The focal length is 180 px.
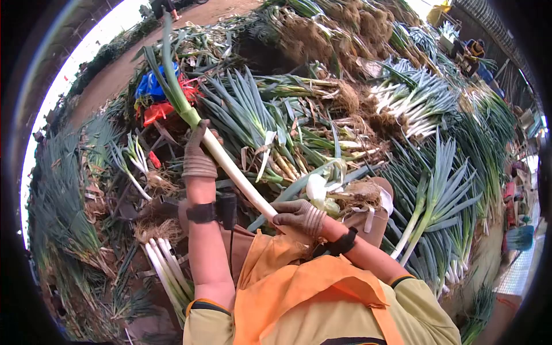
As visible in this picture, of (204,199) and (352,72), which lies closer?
(204,199)

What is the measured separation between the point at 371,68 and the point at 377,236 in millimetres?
1486

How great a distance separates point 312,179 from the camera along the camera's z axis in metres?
0.57

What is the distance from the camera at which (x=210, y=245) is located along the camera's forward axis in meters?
0.29

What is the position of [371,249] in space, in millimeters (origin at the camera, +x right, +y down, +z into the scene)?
(191, 153, 322)

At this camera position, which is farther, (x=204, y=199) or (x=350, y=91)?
(x=350, y=91)

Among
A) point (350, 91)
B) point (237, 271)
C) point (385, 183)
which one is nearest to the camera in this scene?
point (237, 271)

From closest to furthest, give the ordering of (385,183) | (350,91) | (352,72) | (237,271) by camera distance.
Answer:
(237,271)
(385,183)
(350,91)
(352,72)

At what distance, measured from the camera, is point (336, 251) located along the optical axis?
347 millimetres

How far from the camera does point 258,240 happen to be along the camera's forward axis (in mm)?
475

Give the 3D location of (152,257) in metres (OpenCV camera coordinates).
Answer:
(-0.608, 0.374, 0.602)

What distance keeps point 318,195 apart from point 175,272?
72.5cm

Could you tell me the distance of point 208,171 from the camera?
12.73 inches

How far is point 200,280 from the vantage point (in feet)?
0.86

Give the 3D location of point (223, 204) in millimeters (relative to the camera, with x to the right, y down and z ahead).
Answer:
(-114, 52, 324)

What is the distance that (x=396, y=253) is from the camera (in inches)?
20.02

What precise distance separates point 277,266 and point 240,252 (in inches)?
4.72

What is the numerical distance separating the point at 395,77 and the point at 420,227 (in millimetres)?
1224

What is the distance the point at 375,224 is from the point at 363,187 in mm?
128

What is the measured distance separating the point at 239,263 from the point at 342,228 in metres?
0.28

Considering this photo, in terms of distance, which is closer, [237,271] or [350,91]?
[237,271]

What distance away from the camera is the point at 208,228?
296 millimetres

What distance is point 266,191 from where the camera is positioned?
774 millimetres
